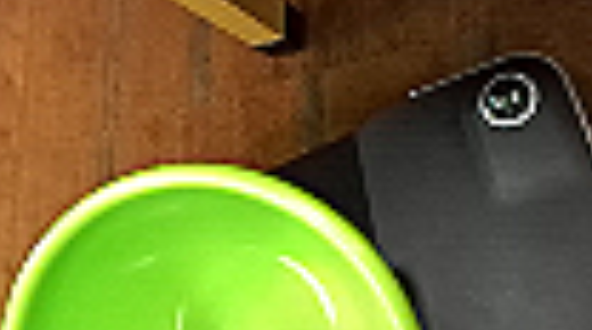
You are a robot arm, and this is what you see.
* **the empty green bowl @ <202, 315> depth from viewpoint:** 172 mm
* **measured depth of pixel <179, 128>:** 1147 mm
* **farther from camera (pixel <395, 310> vs pixel <435, 167>):** pixel <435, 167>
* **measured depth of pixel <293, 270>:** 166 mm
* **pixel <389, 219> camera distance:** 530 mm
* **depth reading for pixel <162, 42>:** 1230 mm
* **pixel <566, 150> camera depth:** 444 mm
